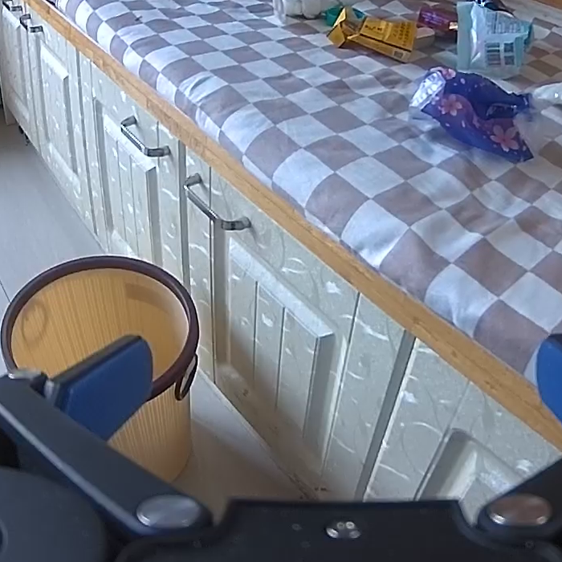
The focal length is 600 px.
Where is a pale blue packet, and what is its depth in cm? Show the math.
Pixel: (490, 42)
Edge pixels: (456, 32), (530, 48)
Apparent size = √((530 − 456)² + (48 − 32)²) = 76 px
Actual size ≈ 8.9 cm
Distance = focal length × actual size ÷ apparent size = 600 × 8.9 ÷ 76 = 70.3 cm
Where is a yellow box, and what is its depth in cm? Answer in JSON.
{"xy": [377, 35], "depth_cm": 66.3}
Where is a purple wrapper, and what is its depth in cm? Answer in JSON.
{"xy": [470, 110], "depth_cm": 49.5}
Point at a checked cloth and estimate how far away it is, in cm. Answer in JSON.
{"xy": [337, 150], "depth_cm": 47.6}
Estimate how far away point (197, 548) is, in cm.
5.0
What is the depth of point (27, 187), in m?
1.26
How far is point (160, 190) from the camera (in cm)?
74.3
